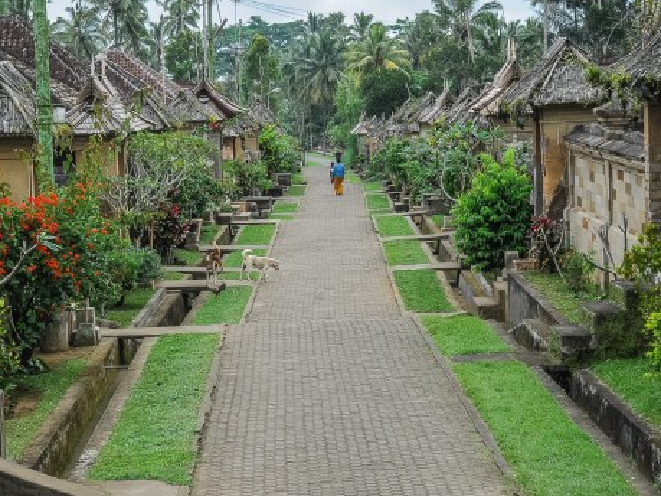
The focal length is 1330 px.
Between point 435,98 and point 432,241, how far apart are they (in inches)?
1201

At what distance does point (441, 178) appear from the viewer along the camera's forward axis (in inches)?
1479

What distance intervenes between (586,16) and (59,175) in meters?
47.1

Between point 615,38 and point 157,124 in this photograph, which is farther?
point 615,38

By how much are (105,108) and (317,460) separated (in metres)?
13.5

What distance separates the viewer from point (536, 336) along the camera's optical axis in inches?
738

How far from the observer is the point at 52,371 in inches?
677

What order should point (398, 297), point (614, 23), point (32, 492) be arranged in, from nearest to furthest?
point (32, 492)
point (398, 297)
point (614, 23)

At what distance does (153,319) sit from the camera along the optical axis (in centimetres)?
2276

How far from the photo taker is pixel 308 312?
24.2 meters

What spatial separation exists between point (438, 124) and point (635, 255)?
29107mm

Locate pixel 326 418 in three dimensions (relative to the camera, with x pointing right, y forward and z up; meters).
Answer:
(-0.05, 15.13, -1.95)

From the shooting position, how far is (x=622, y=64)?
1925 cm

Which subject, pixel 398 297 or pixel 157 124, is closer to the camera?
pixel 398 297

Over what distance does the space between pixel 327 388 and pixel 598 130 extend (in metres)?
8.97

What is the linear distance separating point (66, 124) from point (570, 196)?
9.60 meters

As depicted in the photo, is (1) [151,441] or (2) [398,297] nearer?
(1) [151,441]

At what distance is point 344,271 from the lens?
30.2m

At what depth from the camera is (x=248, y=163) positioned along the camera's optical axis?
2246 inches

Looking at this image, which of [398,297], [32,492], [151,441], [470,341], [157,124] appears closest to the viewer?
[32,492]

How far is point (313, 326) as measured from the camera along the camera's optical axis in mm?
21751

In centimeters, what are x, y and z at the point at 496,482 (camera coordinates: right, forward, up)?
(153, 1224, -216)

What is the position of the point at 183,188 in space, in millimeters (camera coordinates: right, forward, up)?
(-3886, 35086, 1581)
